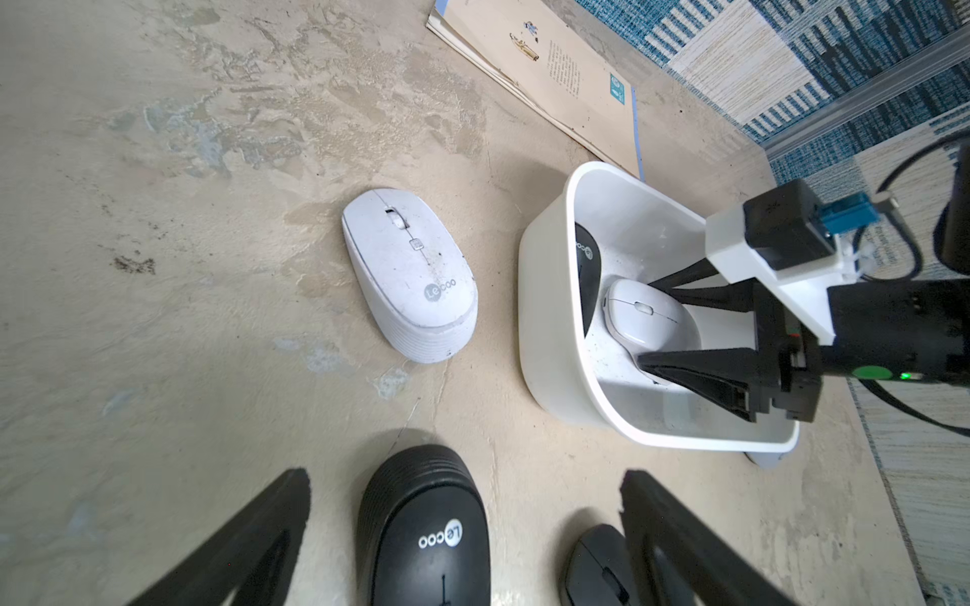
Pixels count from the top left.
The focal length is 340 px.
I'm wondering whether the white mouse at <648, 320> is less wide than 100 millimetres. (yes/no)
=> Yes
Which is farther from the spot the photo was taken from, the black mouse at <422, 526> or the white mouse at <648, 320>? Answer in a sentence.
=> Of the black mouse at <422, 526> and the white mouse at <648, 320>, the one sitting further away is the white mouse.
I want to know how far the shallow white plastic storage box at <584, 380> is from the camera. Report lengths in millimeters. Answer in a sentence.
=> The camera is separated from the shallow white plastic storage box at <584, 380> by 163 millimetres.
